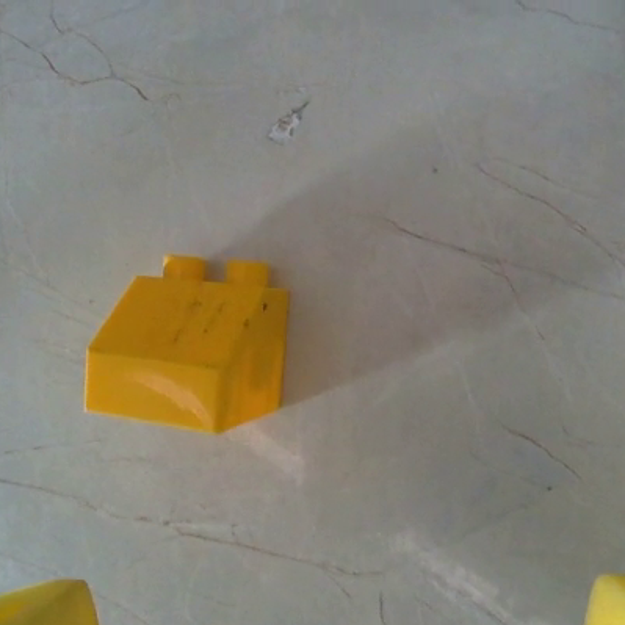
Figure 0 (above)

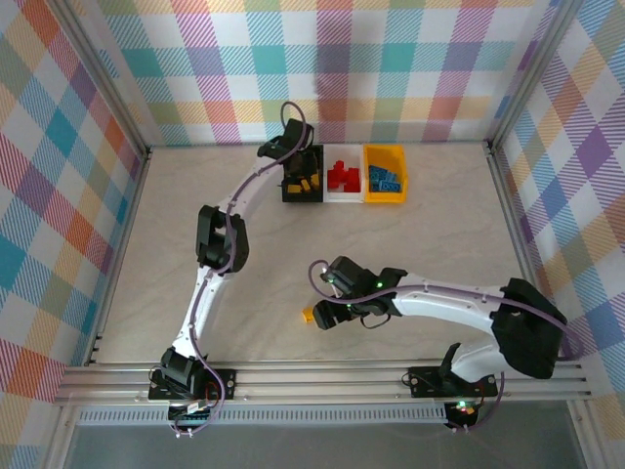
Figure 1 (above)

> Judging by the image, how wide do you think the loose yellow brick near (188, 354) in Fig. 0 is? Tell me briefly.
Close to 0.041m.
